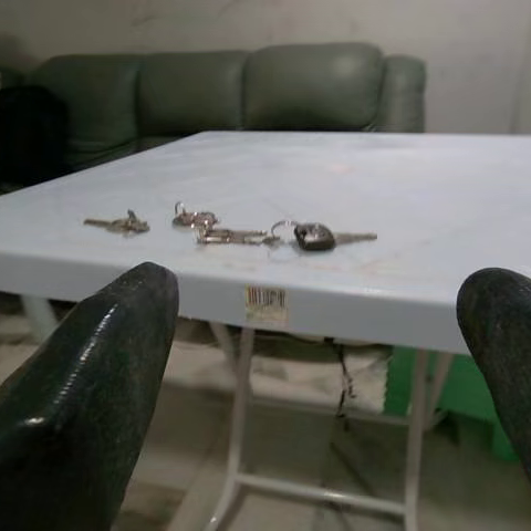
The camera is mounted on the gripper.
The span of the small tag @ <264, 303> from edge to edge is 3 cm.
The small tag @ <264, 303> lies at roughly 35 cm from the camera.
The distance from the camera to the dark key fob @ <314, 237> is 40 cm.
